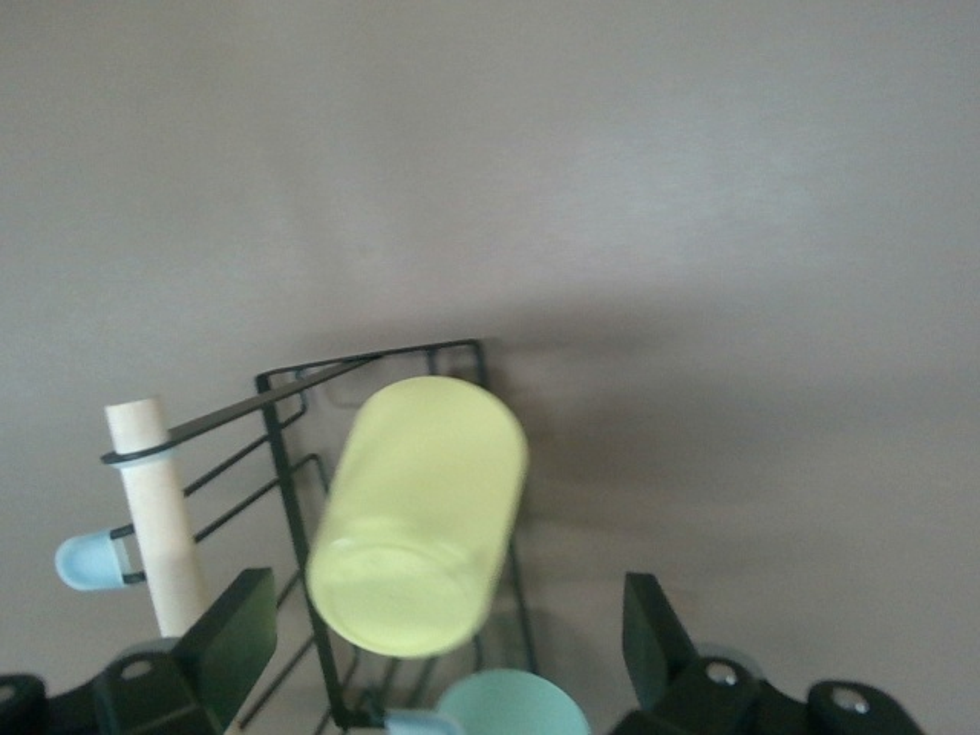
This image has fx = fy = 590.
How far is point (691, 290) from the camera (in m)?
0.297
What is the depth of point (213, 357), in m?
0.352
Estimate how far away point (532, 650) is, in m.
0.343
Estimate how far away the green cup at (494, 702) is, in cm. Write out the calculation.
Physical size ≈ 6.0 cm
Opposite edges: (438, 702), (574, 702)
Size in pixels = 574 − 438 = 136 px
Depth = focal length × physical size / size in pixels = 590 × 6.0 / 136 = 26.0 cm
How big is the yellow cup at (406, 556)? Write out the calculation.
Physical size ≈ 10.5 cm
Opposite edges: (377, 652), (462, 380)
Size in pixels = √((462 − 377)² + (652 − 380)²) = 285 px
